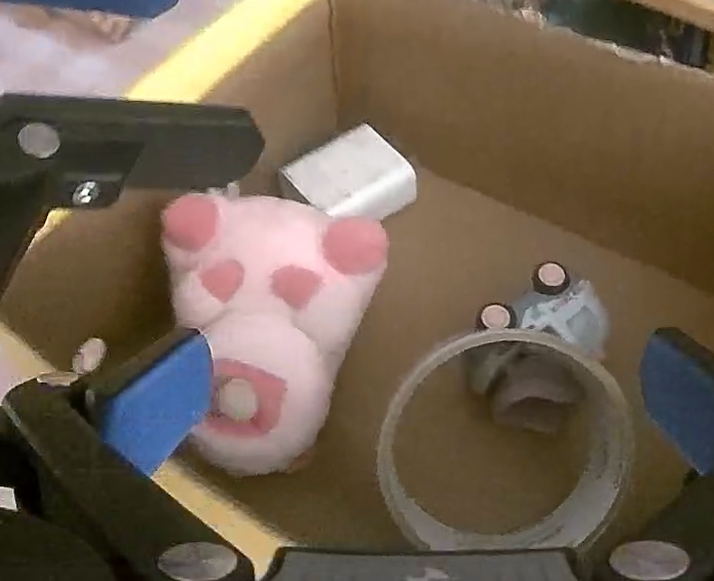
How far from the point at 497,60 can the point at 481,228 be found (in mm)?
87

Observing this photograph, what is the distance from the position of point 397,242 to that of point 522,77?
9.9 centimetres

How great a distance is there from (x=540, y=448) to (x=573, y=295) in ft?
0.205

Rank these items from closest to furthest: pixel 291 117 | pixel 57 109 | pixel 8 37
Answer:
pixel 57 109, pixel 291 117, pixel 8 37

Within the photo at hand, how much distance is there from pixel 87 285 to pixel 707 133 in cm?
24.0

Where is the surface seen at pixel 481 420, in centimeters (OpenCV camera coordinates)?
(4.9, 5.3, 30.5)

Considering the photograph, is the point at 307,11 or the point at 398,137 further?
the point at 398,137

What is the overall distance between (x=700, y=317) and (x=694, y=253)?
3.1 cm

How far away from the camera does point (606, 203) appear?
32.2cm

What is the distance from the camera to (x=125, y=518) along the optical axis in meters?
0.067

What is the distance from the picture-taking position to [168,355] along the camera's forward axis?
121 mm

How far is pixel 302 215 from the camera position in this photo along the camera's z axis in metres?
0.282

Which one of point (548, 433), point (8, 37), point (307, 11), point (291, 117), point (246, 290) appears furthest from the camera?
point (8, 37)

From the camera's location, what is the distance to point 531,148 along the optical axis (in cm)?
32.4

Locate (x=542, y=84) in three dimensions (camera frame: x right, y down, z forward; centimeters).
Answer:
(7.5, -8.2, 29.5)

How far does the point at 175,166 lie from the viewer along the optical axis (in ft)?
0.445

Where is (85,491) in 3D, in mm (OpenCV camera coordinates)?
(-27, 21, 72)

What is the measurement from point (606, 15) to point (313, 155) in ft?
0.946

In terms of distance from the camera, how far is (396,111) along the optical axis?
0.358 metres

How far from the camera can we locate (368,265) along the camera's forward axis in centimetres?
27.4

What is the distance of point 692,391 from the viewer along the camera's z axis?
111 millimetres

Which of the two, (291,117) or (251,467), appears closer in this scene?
(251,467)

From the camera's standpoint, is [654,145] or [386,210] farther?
[386,210]
